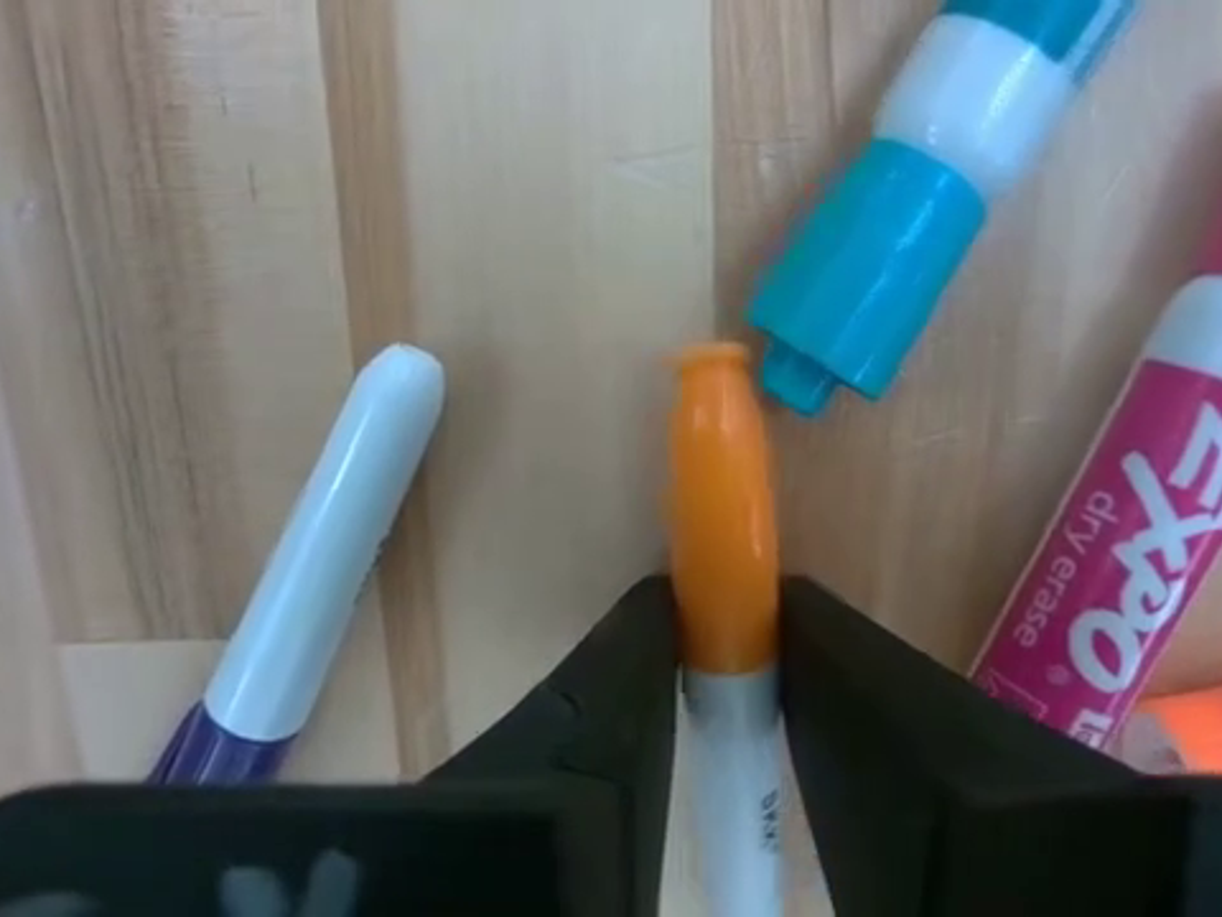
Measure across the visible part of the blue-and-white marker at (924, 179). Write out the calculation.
True span ≈ 1.2 cm
Opposite edges: (868, 143), (984, 218)
Apparent span = √((984 − 868)² + (218 − 143)²) = 138 px
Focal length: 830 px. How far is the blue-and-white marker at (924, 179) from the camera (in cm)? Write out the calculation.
Depth = focal length × true span / apparent span = 830 × 1.2 / 138 = 7.2 cm
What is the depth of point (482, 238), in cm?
8.5
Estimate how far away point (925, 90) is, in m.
0.069
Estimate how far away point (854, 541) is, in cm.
9.5
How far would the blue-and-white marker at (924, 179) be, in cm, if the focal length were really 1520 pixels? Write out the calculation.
Depth = focal length × true span / apparent span = 1520 × 1.2 / 138 = 13.2 cm
